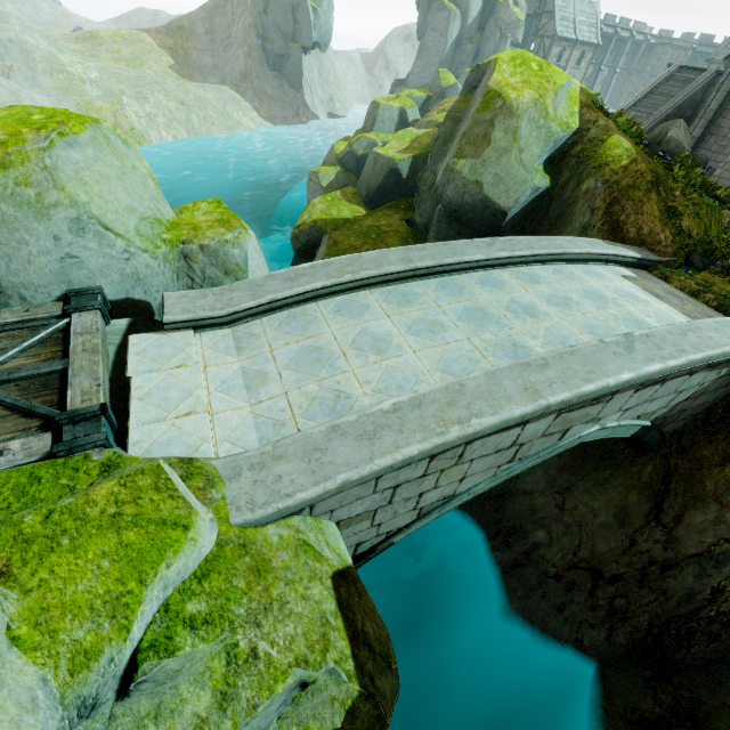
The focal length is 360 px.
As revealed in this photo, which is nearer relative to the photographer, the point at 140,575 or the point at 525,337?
the point at 140,575

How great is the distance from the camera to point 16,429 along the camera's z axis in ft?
12.6

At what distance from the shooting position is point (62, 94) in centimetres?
3266

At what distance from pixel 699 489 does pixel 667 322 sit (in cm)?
469

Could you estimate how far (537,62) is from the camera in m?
10.4

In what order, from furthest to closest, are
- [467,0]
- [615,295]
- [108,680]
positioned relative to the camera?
[467,0]
[615,295]
[108,680]

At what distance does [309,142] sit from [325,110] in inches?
347

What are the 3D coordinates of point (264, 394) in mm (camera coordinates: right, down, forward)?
(-1289, 371, 4660)

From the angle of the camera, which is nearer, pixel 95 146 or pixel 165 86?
pixel 95 146

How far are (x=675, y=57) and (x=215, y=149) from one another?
7670 centimetres

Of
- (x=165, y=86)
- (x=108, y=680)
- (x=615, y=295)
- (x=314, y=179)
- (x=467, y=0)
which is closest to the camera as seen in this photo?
(x=108, y=680)

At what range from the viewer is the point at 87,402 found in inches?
158

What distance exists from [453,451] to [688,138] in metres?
12.4

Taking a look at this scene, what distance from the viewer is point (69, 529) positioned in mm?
2479

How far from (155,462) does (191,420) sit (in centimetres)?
119

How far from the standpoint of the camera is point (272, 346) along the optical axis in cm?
525

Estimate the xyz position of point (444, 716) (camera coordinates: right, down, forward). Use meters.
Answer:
(2.11, 9.38, 9.73)

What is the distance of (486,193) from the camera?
10023 mm

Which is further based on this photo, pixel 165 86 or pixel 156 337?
pixel 165 86

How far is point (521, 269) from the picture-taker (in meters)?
7.14

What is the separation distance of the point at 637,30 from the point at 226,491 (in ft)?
291

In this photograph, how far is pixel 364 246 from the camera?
14.4 meters

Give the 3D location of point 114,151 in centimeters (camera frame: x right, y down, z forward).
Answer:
(-385, -329, 561)
